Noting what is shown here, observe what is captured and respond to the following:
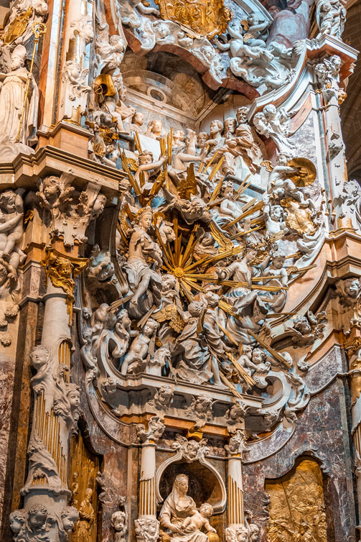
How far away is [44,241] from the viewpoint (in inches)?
330

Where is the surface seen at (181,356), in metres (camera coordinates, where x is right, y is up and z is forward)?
(0.02, -1.13, 10.19)

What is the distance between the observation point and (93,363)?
30.2 feet

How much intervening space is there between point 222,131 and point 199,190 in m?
1.69

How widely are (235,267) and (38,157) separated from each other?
156 inches

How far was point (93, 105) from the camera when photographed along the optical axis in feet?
31.6

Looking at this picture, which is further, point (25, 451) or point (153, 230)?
point (153, 230)

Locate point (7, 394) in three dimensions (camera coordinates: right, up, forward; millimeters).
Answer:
(-1744, -1241, 7761)

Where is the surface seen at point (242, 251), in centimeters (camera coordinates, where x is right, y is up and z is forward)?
(91, 29, 1152)

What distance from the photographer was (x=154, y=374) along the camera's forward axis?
31.5 feet

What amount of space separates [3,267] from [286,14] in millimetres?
8009

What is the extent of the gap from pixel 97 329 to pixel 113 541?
96.9 inches

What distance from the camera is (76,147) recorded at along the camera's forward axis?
28.4 ft

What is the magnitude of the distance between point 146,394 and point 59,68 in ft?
13.3

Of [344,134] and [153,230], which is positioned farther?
[344,134]

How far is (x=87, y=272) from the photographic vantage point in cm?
912

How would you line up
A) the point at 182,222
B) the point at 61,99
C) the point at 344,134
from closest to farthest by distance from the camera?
the point at 61,99 < the point at 182,222 < the point at 344,134

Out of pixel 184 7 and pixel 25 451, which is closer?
pixel 25 451

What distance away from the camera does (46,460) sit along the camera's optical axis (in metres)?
7.22

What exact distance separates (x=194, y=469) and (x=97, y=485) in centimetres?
160

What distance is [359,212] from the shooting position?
12547 mm

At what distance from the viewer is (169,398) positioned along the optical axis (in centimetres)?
961

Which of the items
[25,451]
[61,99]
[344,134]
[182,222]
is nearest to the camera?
[25,451]
